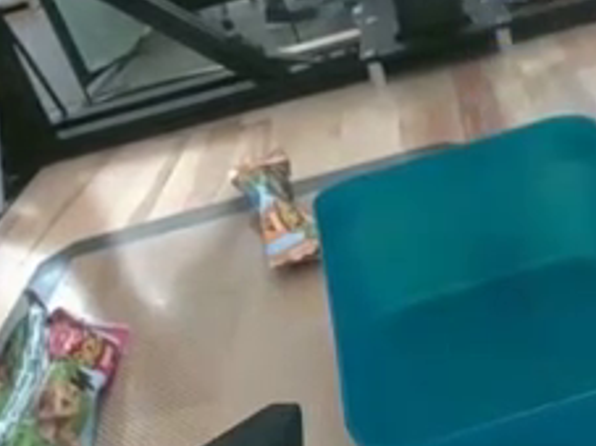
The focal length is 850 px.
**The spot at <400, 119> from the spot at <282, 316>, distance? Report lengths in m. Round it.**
roughly 0.24 m

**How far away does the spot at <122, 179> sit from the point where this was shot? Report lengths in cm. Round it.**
It's about 70 cm away.

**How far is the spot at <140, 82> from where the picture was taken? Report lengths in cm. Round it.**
The depth is 84 cm.

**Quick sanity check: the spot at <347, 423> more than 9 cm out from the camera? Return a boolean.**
true

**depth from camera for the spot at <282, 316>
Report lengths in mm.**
About 429 mm.

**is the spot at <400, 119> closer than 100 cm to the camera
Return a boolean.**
true

